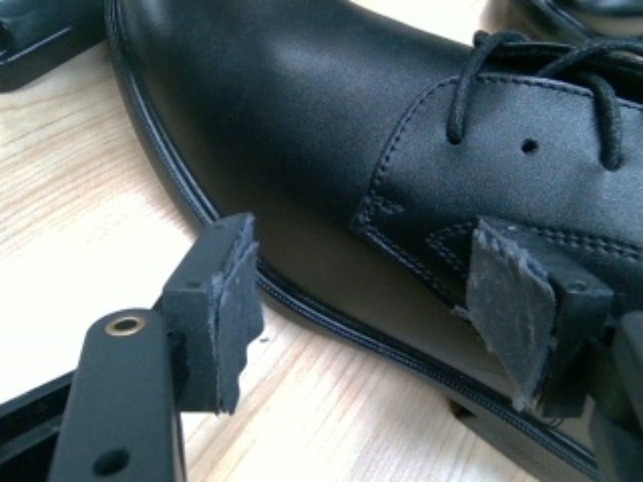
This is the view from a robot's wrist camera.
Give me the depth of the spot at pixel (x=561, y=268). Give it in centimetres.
about 7.5 cm
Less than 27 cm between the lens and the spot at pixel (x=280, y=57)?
yep
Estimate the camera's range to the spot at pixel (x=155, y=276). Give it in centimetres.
about 15.1 cm
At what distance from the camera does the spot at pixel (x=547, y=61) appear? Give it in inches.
about 3.7 in
